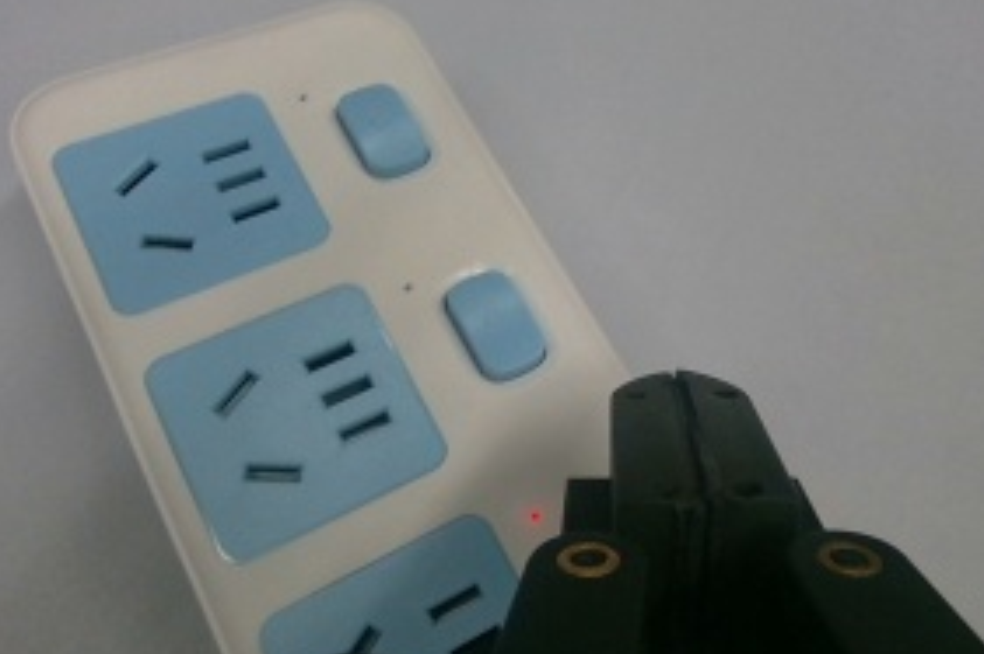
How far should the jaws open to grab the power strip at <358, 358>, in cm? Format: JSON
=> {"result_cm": 6.9}
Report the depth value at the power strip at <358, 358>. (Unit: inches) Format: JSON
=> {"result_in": 4.6}
